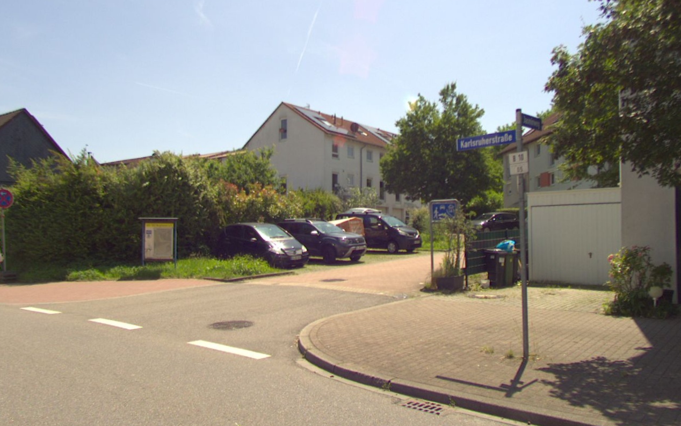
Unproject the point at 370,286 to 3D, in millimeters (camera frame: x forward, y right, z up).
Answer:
(13250, 730, -1764)

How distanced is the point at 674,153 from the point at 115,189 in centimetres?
1637

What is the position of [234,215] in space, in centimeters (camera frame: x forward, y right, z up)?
(2144, -430, -8)

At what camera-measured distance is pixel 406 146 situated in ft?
142

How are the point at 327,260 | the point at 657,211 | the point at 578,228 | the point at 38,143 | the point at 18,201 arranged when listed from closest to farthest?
the point at 657,211, the point at 578,228, the point at 18,201, the point at 327,260, the point at 38,143

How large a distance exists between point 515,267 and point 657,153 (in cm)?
797

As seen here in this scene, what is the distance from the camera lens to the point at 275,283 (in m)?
14.5

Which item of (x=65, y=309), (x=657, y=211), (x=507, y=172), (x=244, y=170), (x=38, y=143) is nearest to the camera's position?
(x=657, y=211)

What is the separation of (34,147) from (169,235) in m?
23.4

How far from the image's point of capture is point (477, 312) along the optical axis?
9.29 metres

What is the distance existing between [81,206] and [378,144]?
135 ft

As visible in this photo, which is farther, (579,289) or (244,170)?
(244,170)

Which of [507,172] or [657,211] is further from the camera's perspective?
[507,172]

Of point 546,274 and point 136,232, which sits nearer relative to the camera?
point 546,274

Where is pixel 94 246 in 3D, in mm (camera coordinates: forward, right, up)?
(18544, -8712, -1139)

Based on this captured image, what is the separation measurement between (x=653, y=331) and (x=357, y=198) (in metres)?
40.9

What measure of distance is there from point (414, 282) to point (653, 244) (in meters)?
5.61

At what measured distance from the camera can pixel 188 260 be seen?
1819 centimetres

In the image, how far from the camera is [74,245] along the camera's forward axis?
1732 cm

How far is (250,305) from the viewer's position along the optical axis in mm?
10628

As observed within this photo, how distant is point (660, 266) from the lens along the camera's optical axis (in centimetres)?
956

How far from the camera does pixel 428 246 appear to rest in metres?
26.2

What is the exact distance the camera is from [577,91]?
656cm
